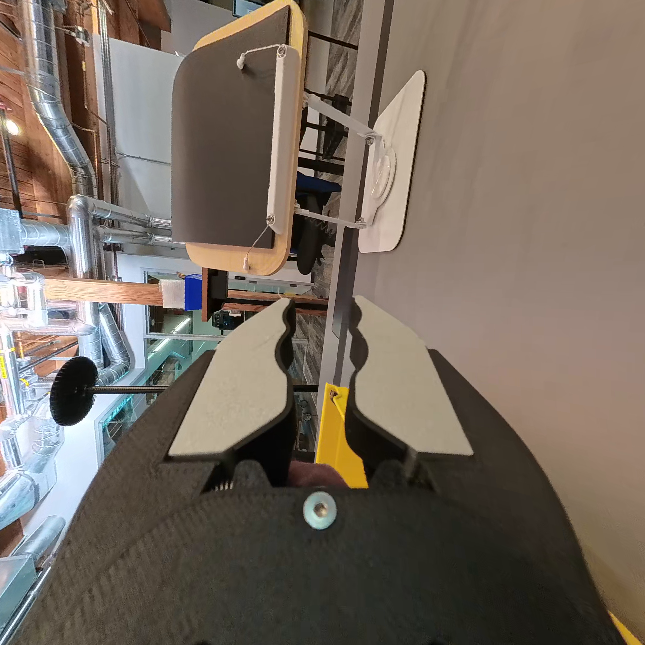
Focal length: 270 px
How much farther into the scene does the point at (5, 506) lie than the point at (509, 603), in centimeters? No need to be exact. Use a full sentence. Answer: With the point at (509, 603) set to zero depth, the point at (5, 506) sits at 224 cm.
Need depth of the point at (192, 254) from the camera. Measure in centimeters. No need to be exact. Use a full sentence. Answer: By my estimate, the point at (192, 254) is 49 cm from the camera.
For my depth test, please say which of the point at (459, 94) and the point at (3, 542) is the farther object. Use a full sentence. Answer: Comparing how far the point at (459, 94) and the point at (3, 542) are from the camera, the farther is the point at (3, 542).
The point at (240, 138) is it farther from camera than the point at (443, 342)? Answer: yes
